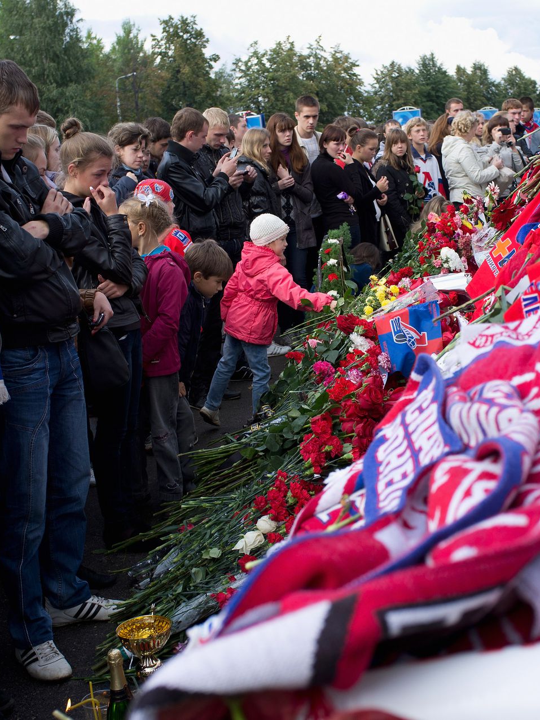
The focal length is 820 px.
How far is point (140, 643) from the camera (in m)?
2.432
